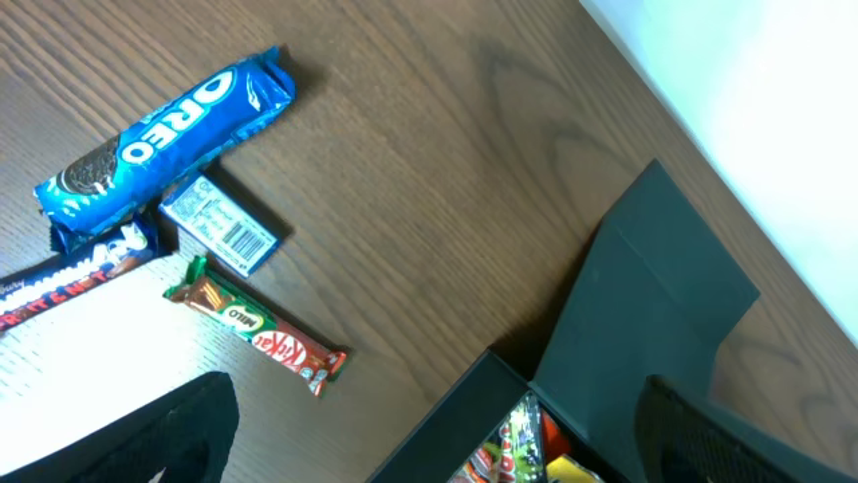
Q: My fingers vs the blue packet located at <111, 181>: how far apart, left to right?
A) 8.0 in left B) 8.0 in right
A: A) 8.0 in left
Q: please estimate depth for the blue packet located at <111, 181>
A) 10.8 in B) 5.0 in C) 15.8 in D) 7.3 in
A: A) 10.8 in
